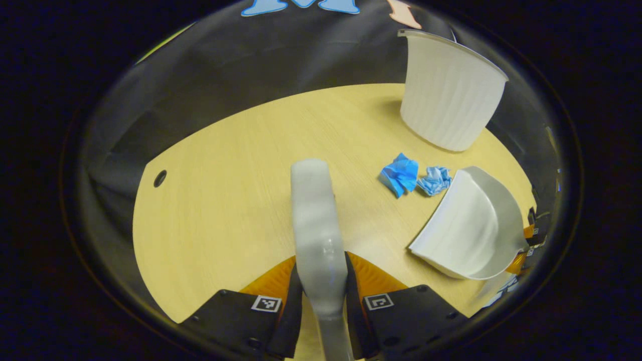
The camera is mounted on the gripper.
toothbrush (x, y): Not visible.
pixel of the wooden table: (225, 210)
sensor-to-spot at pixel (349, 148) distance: 28cm.
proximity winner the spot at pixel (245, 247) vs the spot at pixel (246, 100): The spot at pixel (245, 247).
